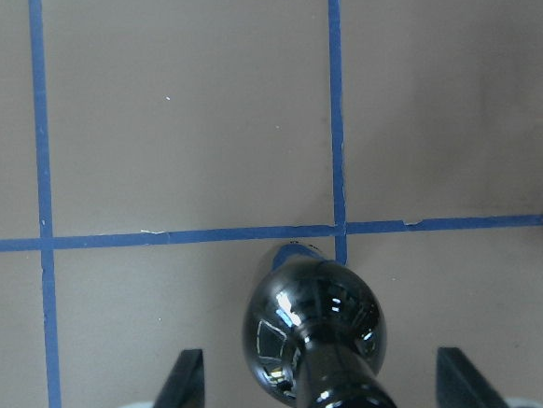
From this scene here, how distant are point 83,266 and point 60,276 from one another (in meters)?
0.02

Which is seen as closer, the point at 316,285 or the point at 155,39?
the point at 316,285

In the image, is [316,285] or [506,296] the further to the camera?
[506,296]

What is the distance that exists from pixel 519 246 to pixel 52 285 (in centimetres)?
39.5

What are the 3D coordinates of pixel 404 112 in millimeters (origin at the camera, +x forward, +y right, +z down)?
(362, 113, -77)

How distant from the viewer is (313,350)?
0.522ft

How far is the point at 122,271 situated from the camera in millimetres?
360

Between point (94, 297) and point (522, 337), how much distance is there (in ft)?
1.20

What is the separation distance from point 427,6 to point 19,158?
36.1 cm

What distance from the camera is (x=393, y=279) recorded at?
0.36 metres

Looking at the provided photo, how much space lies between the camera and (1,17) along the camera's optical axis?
35.4 centimetres

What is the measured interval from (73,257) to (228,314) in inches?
5.33

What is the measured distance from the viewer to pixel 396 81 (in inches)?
14.23

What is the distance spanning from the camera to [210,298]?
0.36 meters

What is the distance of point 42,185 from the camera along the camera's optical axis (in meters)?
0.36

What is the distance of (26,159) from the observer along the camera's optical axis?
0.36m

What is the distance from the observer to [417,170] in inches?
14.31

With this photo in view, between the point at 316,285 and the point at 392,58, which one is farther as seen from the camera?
the point at 392,58

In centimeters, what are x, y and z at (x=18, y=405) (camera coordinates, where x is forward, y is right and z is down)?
(36.1, -20.9, 16.6)

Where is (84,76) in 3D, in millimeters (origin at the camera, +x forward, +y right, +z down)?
(356, -152, -104)

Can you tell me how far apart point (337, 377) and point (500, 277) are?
0.978 feet
